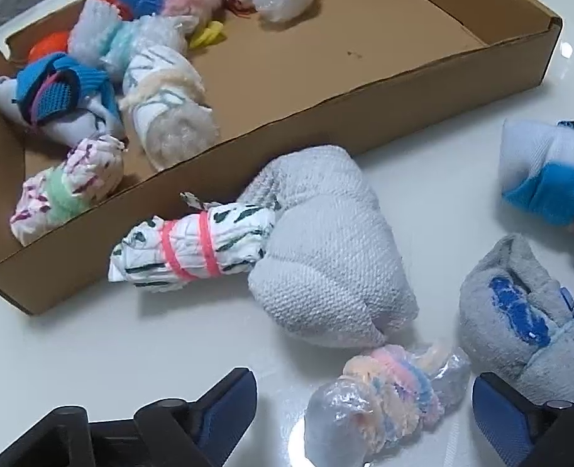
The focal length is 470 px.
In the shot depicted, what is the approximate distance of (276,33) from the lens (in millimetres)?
288

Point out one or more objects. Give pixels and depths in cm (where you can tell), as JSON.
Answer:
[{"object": "pink band", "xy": [209, 244]}, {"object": "cardboard tray", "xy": [305, 123], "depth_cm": 19.3}]

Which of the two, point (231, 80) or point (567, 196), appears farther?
point (231, 80)

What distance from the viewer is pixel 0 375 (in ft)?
0.609

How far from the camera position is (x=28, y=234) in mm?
205

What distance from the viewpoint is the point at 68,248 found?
183 mm

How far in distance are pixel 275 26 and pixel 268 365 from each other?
22.3 cm

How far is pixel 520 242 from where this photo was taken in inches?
5.98

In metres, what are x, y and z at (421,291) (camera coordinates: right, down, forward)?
(0.055, 0.023, 0.185)

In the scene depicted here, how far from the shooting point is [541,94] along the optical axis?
0.796ft

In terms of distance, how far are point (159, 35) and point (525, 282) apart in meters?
0.234

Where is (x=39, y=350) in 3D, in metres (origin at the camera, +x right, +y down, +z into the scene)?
(-0.119, 0.051, 0.191)

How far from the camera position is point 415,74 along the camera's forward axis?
197mm

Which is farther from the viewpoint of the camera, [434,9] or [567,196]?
[434,9]

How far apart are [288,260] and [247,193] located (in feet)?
0.176

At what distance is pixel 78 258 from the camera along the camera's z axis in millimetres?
189

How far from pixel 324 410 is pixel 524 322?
7.1 centimetres
